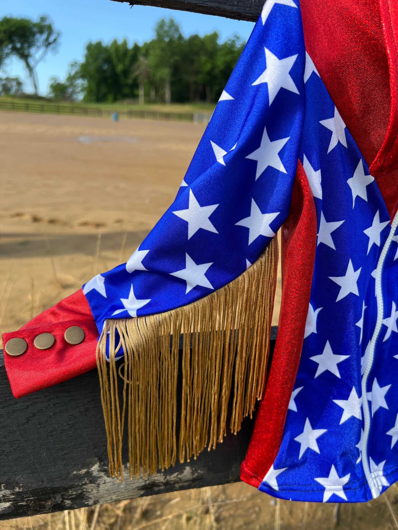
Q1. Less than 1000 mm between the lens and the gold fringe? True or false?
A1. true

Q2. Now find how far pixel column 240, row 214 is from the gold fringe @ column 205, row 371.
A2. Looks like 171 mm.

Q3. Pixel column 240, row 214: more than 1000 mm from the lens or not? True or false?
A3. false

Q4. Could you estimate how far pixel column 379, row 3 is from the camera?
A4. Estimated at 481 mm.

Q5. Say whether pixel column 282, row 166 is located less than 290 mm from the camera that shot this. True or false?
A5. false

